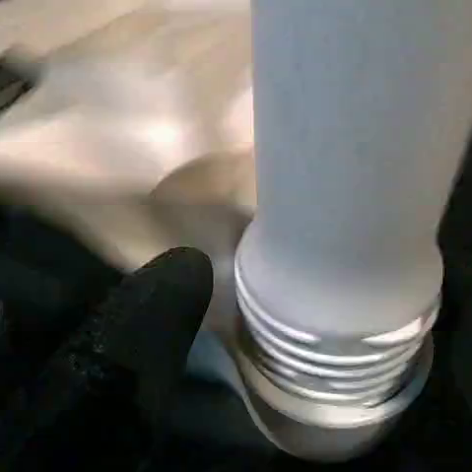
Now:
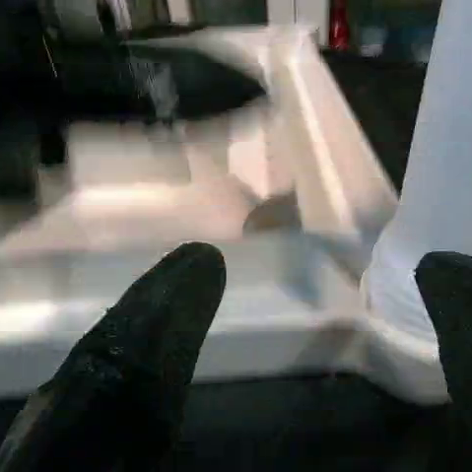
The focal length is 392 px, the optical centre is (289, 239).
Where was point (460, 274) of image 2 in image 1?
on the gripper
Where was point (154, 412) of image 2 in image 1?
on the gripper
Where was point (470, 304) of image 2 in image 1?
on the gripper
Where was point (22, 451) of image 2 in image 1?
on the gripper
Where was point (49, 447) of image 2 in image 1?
on the gripper
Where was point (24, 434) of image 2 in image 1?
on the gripper
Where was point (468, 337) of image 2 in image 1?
on the gripper
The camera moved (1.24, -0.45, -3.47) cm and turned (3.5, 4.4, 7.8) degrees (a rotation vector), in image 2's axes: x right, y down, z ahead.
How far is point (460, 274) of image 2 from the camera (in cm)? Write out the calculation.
In image 1: it moves with the camera, so can't triangulate
Depth: about 8.9 cm
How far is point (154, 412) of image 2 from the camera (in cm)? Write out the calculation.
In image 1: it moves with the camera, so can't triangulate
Depth: about 6.8 cm
